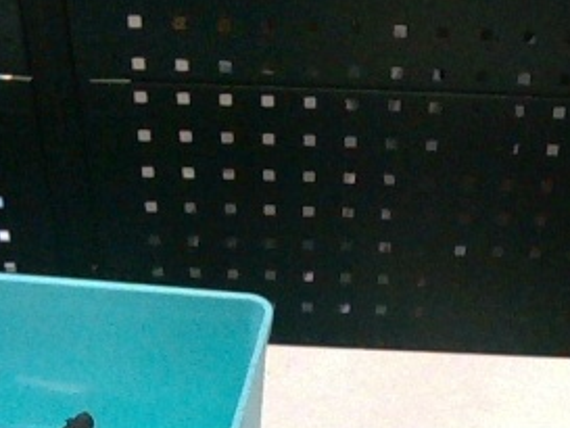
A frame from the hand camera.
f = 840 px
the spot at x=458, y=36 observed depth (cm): 72.3
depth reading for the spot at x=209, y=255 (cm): 84.1
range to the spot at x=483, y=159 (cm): 77.5
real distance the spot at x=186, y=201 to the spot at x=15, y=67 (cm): 18.9
